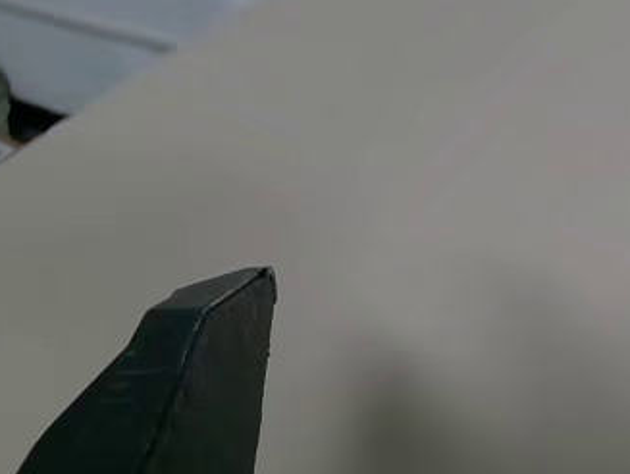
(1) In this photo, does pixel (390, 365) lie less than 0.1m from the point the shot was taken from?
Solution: No
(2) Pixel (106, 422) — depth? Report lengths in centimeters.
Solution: 6.8cm
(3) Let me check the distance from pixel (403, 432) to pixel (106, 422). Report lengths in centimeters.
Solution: 7.0cm
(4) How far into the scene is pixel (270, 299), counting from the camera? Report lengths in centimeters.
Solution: 10.5cm
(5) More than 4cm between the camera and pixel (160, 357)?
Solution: Yes
